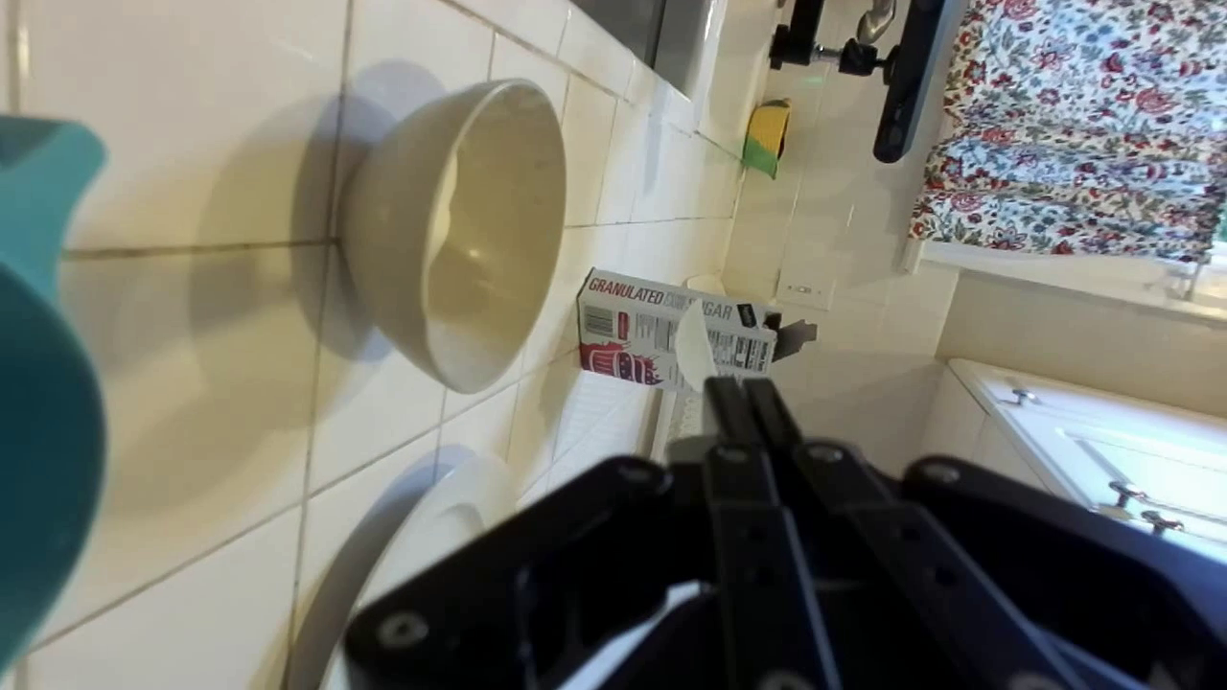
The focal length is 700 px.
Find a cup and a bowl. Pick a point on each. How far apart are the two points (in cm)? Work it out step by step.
Cup: at (48, 422), depth ≈ 12.4 cm
Bowl: at (399, 220), depth ≈ 23.2 cm
Difference across the image ≈ 6.2 cm
Depth difference = 23.2 - 12.4 = 10.8 cm
Total distance = √(difference across the image² + depth difference²) = √(6.2² + 10.8²) = 12.5 cm
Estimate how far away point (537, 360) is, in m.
0.529
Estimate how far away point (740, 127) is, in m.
1.240
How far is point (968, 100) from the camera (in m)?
1.253
